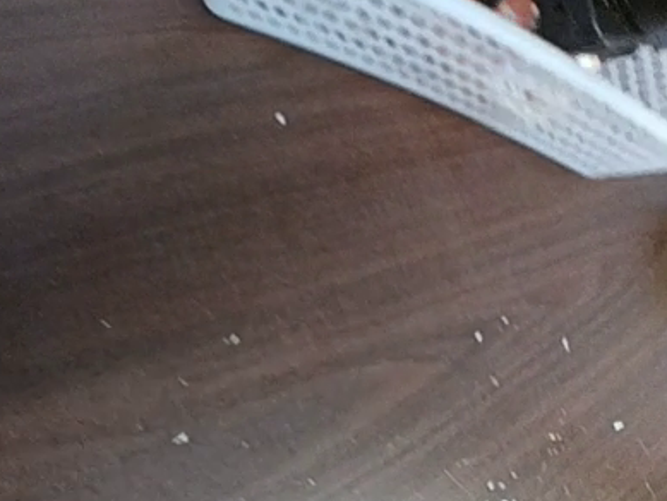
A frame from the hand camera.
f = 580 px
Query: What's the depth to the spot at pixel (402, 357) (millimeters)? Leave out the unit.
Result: 273
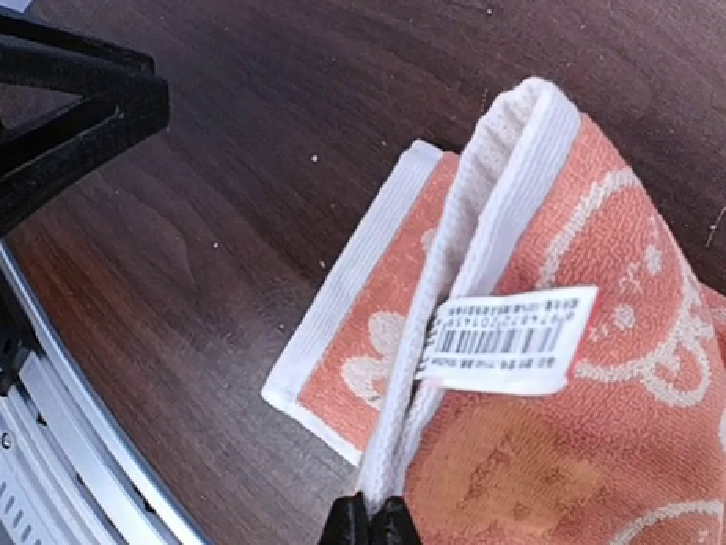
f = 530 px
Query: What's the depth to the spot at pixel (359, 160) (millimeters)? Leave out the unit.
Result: 227
